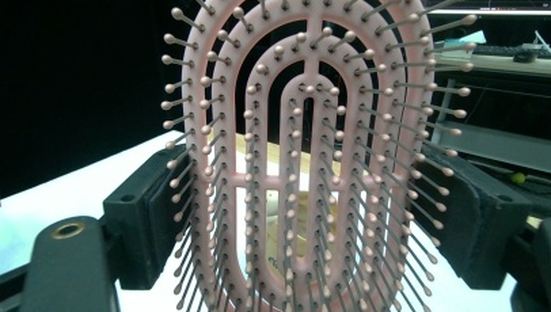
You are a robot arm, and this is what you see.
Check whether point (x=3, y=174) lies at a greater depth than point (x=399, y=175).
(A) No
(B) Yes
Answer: B
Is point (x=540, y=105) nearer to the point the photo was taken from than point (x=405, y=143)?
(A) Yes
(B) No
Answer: B
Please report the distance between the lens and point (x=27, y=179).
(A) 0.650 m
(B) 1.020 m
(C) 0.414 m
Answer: B
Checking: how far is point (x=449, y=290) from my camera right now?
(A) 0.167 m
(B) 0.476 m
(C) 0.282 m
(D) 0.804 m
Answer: C
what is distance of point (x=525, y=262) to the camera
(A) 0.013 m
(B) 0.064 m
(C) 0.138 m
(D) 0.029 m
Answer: B
